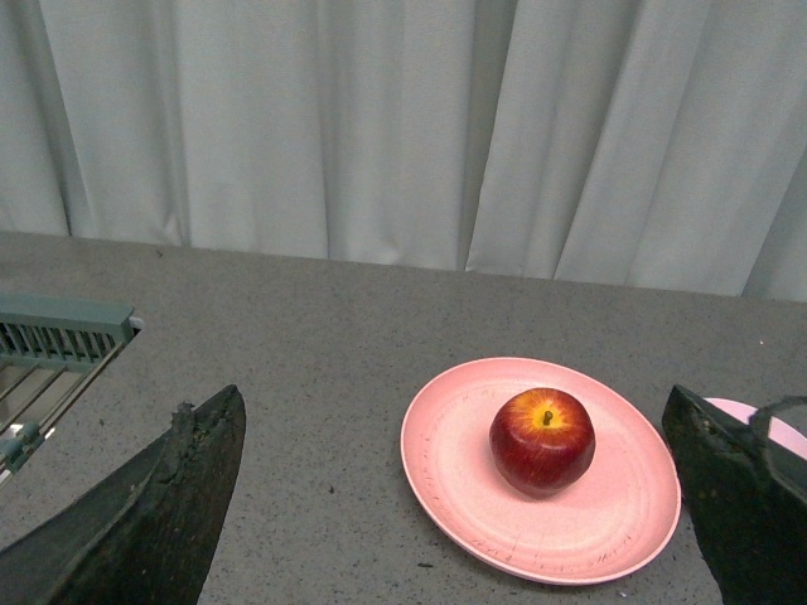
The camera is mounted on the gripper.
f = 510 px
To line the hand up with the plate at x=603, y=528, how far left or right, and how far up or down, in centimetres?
14.6 centimeters to the right / 27.5 centimeters down.

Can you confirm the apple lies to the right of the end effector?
Yes.

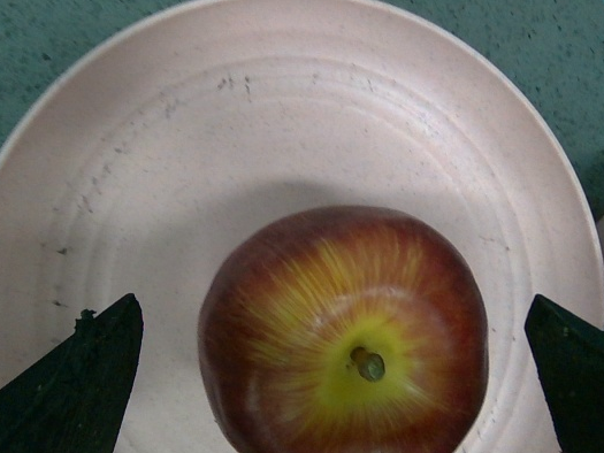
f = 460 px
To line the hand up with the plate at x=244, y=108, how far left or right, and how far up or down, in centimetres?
2.6 centimeters to the left / 1.8 centimeters up.

